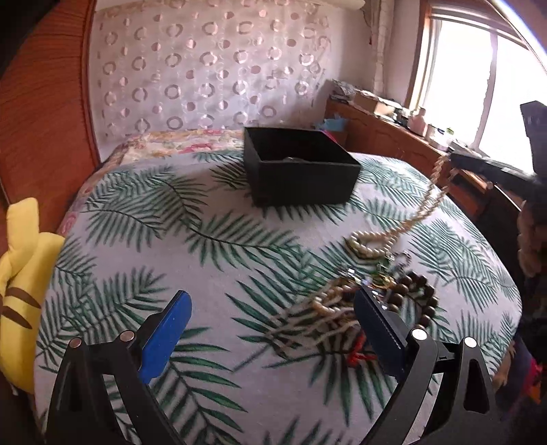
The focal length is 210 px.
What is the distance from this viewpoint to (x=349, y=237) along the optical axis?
21.0 centimetres

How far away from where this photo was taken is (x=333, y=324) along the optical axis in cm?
14.2

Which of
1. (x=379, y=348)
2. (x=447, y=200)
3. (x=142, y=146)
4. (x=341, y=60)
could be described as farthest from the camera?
(x=341, y=60)

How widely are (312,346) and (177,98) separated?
210.1cm

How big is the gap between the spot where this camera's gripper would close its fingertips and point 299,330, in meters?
0.042

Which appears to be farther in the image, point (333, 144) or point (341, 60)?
point (341, 60)

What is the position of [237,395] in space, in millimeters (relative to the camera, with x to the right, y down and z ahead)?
(-22, 101, 101)

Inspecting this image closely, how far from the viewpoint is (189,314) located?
105 mm

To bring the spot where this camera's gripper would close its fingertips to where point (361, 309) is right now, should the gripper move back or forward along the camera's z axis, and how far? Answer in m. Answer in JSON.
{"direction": "back", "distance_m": 0.033}

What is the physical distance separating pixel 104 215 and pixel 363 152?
1882mm

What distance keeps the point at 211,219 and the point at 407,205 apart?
293mm

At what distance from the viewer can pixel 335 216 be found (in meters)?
0.240

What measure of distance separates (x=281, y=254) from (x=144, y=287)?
12.4 centimetres

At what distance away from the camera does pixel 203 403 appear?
93 millimetres

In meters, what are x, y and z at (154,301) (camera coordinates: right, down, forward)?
(-0.092, 0.053, 0.139)

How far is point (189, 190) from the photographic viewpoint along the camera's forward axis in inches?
9.76

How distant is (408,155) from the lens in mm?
1206

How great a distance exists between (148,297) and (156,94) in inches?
80.80

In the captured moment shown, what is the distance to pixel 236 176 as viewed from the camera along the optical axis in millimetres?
282

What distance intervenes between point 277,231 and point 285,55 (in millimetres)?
2103

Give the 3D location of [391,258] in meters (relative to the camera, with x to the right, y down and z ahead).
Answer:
(0.125, 0.027, 0.196)

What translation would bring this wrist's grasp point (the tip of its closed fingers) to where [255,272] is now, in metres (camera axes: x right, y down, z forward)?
(-0.015, -0.002, 0.042)

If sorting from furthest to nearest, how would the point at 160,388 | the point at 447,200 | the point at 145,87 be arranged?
the point at 145,87 > the point at 447,200 > the point at 160,388

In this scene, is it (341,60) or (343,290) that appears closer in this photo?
(343,290)

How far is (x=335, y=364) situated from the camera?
4.79 inches

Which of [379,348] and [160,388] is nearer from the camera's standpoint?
[379,348]

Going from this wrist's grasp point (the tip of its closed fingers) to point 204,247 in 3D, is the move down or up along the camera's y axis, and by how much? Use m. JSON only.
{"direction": "up", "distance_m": 0.022}
